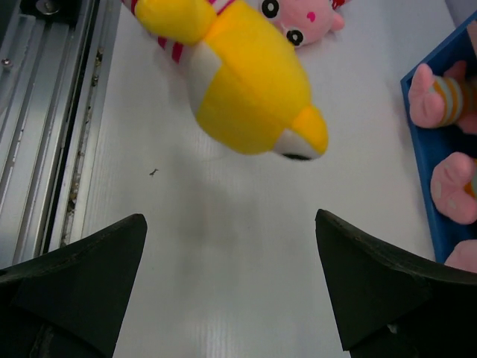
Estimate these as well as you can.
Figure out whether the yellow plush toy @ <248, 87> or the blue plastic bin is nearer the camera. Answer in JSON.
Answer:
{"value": "yellow plush toy"}
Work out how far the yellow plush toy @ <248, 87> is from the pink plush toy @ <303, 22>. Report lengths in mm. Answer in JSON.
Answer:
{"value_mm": 368}
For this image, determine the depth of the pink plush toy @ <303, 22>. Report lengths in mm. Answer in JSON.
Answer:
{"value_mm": 467}
